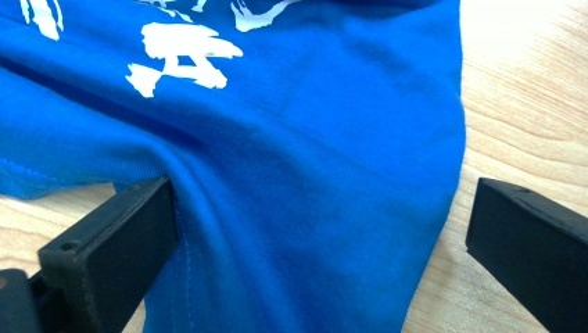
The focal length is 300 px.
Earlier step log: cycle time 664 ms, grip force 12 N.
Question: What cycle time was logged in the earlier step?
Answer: 664 ms.

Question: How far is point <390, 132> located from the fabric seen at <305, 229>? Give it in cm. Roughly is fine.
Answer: Roughly 4 centimetres

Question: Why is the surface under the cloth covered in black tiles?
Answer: It isn't tiled; it's light with a wood-grain look.

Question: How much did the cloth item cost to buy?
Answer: Can't tell from the photo.

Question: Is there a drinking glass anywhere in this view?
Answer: No, there is no drinking glass in view.

